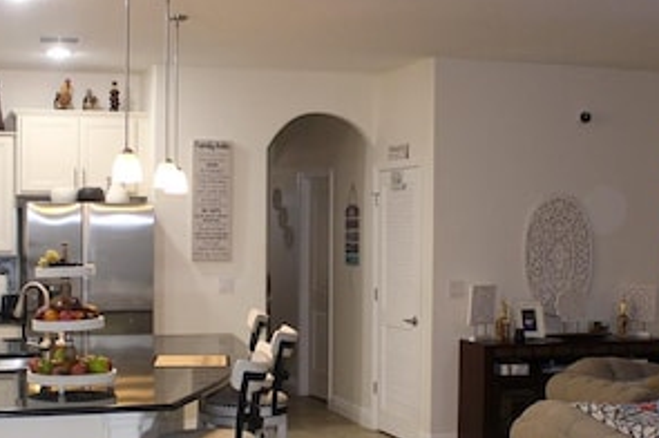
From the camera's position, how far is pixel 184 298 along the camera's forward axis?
869 centimetres

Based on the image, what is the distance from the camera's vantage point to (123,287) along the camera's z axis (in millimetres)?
8250

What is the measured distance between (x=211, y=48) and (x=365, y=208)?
2.14 m

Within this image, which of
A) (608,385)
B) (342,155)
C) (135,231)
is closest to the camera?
(608,385)

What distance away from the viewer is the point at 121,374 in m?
5.43

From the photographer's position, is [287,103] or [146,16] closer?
[146,16]

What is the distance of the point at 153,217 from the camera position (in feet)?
27.5

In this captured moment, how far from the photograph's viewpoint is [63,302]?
16.3ft

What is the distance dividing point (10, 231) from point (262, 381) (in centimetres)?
459

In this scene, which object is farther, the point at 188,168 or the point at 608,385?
the point at 188,168

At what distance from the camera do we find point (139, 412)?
4437 millimetres

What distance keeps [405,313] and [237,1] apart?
315 centimetres

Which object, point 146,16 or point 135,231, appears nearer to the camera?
point 146,16

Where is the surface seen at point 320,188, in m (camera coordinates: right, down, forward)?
(-0.08, -0.26, 10.58)

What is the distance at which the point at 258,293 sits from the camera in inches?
348

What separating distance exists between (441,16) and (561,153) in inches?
89.9

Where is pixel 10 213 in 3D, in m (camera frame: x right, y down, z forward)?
(-2.32, -0.04, 8.72)

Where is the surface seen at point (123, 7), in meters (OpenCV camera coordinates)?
(-1.09, -1.12, 6.48)

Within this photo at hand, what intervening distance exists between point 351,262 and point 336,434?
154 cm

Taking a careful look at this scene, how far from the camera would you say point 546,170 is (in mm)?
8553

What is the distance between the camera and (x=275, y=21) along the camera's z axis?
6.80 meters

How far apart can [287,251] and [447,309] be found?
3.16 m

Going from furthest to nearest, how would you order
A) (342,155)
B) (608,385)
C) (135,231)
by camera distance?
(342,155) → (135,231) → (608,385)
